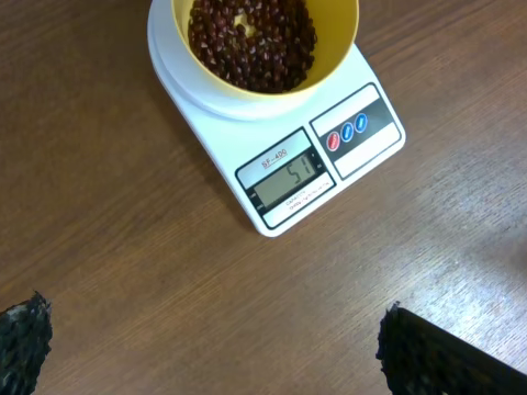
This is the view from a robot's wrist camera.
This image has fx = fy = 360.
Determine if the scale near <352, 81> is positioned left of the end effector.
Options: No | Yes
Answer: No
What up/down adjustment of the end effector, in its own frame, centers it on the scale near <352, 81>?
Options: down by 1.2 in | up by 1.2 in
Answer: up by 1.2 in
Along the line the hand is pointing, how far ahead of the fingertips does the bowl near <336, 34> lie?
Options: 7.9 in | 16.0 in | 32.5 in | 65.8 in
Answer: 7.9 in
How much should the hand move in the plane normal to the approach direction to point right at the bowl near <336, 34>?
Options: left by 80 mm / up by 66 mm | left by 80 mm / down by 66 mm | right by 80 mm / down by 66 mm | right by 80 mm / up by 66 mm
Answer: right by 80 mm / up by 66 mm
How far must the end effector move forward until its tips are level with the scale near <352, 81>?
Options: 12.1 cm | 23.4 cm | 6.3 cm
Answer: 23.4 cm
